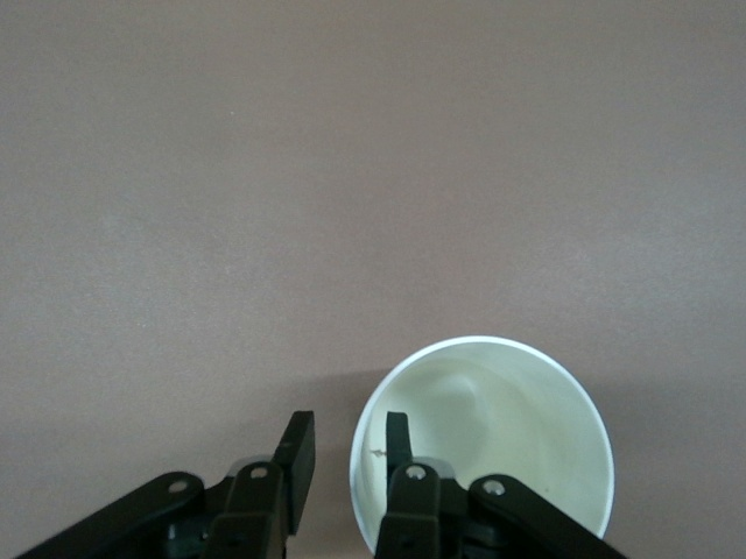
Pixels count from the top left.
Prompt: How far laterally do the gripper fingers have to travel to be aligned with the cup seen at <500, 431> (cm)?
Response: For the cup seen at <500, 431>: 7 centimeters right.

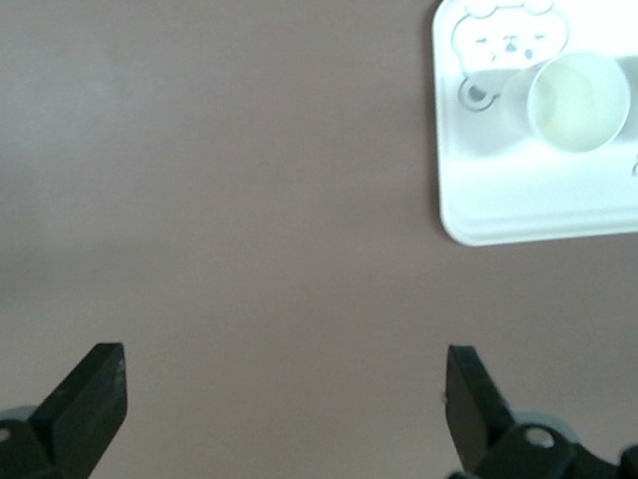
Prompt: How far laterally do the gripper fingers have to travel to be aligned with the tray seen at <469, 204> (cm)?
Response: For the tray seen at <469, 204>: 14 centimeters right.

